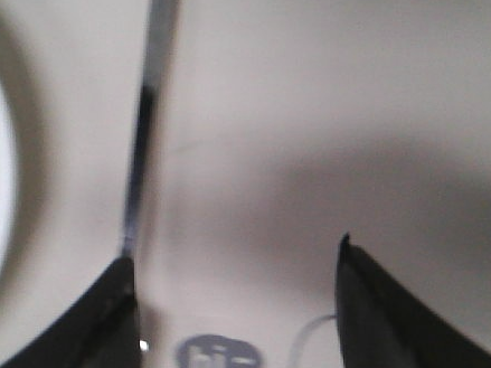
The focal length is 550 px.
The tray near x=377, y=31: left or right of the hand? Tell me briefly.

Right for the tray near x=377, y=31.

Give me the fingertip distance to the fork handle near x=149, y=77. (in meters) Tell me briefly.

About 0.099 metres.

Along the gripper's pointing direction, how far is the fingertip plane from the tray near x=377, y=31 in meters? Tell me briefly.

About 0.091 metres, forward only.

Up or down in my own frame, to aim at the tray near x=377, y=31? Tell me briefly.

Up, in the image.

